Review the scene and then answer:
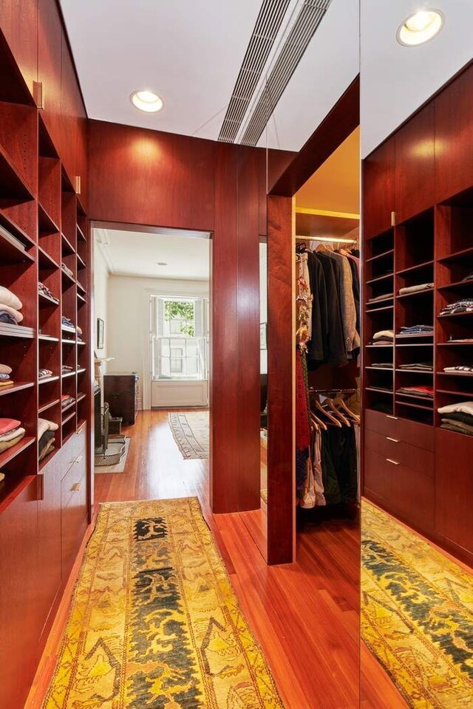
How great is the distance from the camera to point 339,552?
1.91 metres

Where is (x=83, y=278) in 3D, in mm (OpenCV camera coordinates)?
(-1045, -521, 2395)

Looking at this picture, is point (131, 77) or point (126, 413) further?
point (126, 413)

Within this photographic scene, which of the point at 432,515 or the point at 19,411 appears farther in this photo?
the point at 19,411

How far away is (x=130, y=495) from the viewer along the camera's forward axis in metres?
2.88

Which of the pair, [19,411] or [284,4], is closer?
[19,411]

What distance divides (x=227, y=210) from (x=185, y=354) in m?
5.18

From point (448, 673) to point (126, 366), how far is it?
281 inches

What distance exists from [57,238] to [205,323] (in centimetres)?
609

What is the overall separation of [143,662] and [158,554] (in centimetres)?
76

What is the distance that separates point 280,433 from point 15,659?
4.32ft

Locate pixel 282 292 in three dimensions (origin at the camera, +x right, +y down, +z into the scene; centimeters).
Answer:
(25, -33, 188)

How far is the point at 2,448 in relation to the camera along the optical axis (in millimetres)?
1046

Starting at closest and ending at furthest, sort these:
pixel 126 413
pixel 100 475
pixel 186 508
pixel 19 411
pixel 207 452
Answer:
pixel 19 411 → pixel 186 508 → pixel 100 475 → pixel 207 452 → pixel 126 413

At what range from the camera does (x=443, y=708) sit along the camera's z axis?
0.67 metres

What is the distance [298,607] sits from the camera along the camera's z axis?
1.56 metres

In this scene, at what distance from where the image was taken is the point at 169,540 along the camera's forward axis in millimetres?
2182

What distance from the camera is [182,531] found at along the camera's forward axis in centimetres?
229

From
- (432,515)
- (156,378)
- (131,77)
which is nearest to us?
(432,515)

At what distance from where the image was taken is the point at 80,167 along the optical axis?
7.09ft

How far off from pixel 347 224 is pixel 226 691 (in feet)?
5.31

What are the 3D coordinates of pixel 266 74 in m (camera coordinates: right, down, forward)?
(0.17, -1.55, 1.94)

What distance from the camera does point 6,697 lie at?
0.98 metres
